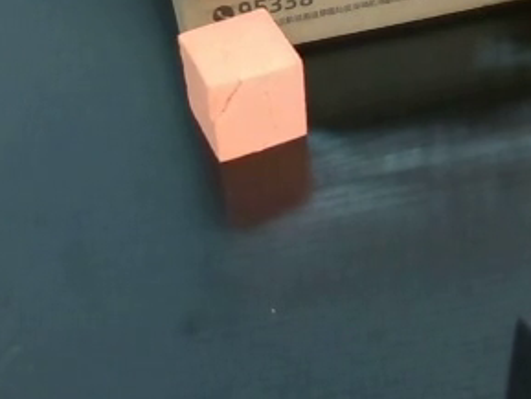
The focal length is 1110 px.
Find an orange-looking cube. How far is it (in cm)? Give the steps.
Location: (245, 72)
Edges: (226, 21), (266, 147)
Size in the image = sqrt((266 - 226)^2 + (147 - 21)^2) = 132 px
Physical size ≈ 4.9 cm
Depth = focal length * physical size / size in the image = 1110 * 4.9 / 132 = 41.2 cm
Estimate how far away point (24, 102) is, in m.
0.453
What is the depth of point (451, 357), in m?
0.329
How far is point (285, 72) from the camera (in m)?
0.387
